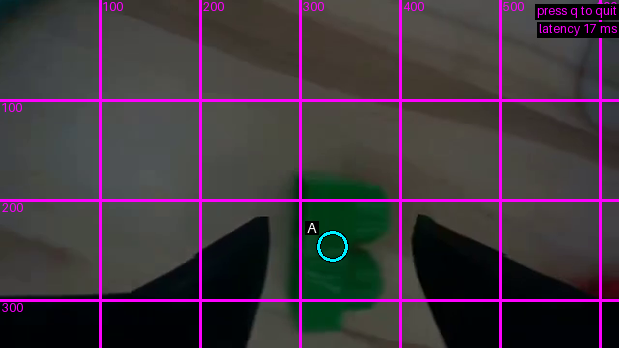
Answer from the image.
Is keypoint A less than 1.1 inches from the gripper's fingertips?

yes

